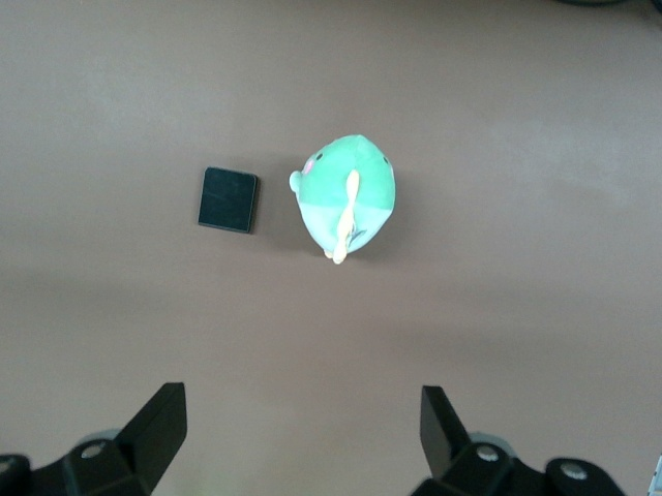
**What's the distance from my viewpoint to the surface at x=634, y=248? Use meters. A rough figure will do.**
It's about 0.59m away.

**Checking: how far is the surface at x=272, y=242 from my camera right now? Use meters. A rough figure will do.**
That's 0.58m.

**I want to know how far the surface at x=70, y=287 is from the surface at x=379, y=461. Use meters. A rough figure will do.**
Looks like 0.55m.

**what is distance between the surface at x=598, y=188 and the surface at x=289, y=386
Use meters. A rough figure will do.**
roughly 0.55m

**How far does the surface at x=70, y=287 lie from the point of view of this shot? Use meters. A rough figure will do.**
Estimated at 0.59m.

